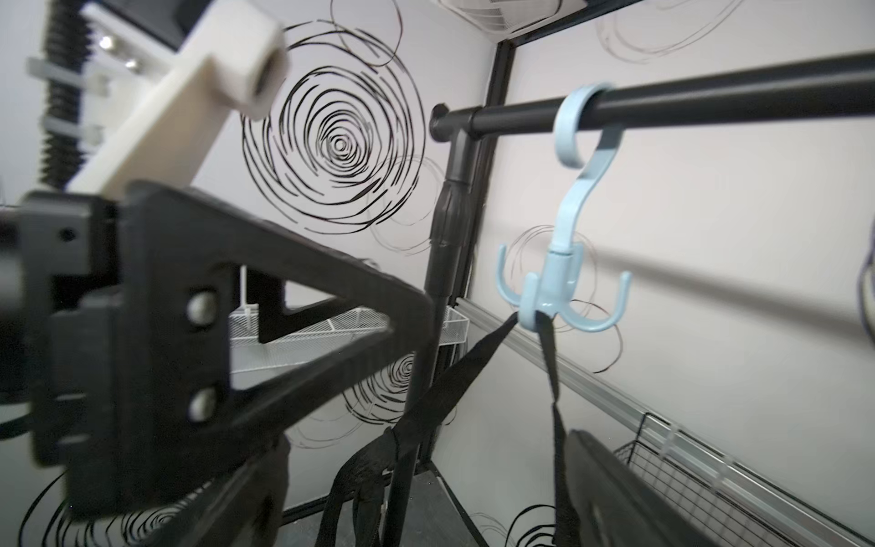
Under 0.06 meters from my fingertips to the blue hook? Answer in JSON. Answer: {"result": false}
